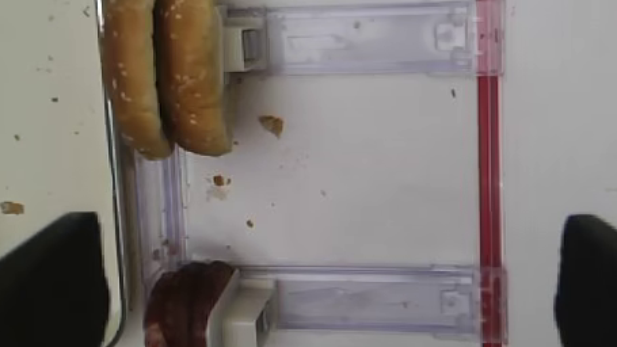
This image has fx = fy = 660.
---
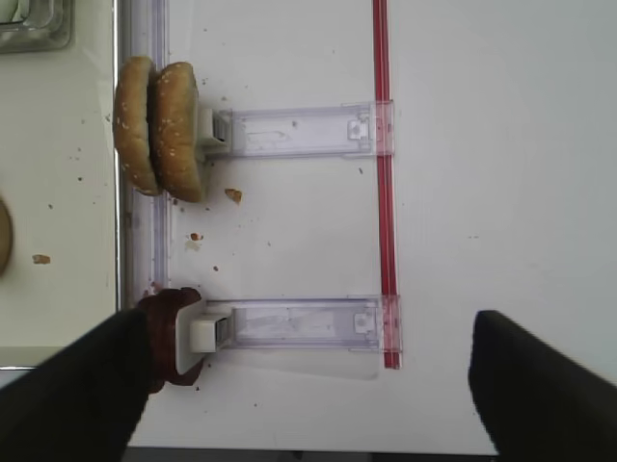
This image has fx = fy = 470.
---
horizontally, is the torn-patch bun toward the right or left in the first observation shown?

left

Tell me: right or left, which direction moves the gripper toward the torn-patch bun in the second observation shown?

left

